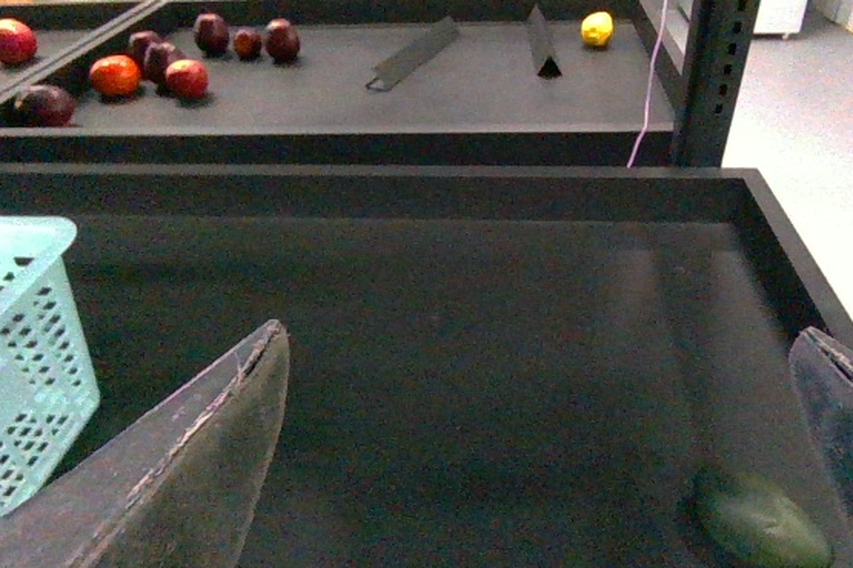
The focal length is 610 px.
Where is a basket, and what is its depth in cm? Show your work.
Pixel: (46, 379)
Endpoints: (48, 218), (48, 475)
Span in the image = 475 - 218 = 257 px
Physical span ≈ 21.0 cm
Distance from the camera = focal length × physical span / span in the image = 610 × 21.0 / 257 = 49.8 cm
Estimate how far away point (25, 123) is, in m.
1.041
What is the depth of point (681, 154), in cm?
82.0
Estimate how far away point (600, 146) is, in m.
0.867
